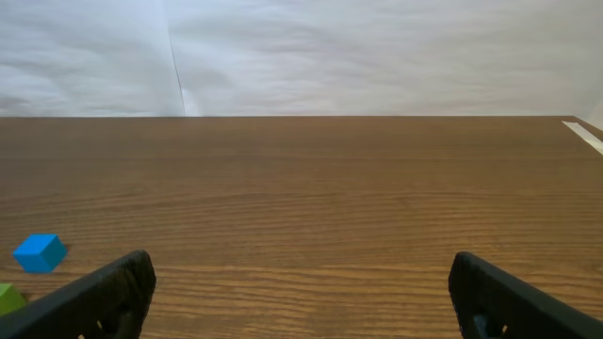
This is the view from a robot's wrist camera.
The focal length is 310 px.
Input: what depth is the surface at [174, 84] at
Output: 600 millimetres or so.
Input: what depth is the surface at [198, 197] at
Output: 411 millimetres or so.
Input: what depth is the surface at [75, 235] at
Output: 350 millimetres or so.
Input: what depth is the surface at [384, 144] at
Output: 534 millimetres or so.
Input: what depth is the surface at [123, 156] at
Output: 499 millimetres or so.
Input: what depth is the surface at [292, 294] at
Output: 284 millimetres or so.
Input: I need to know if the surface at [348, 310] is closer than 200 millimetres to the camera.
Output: Nope
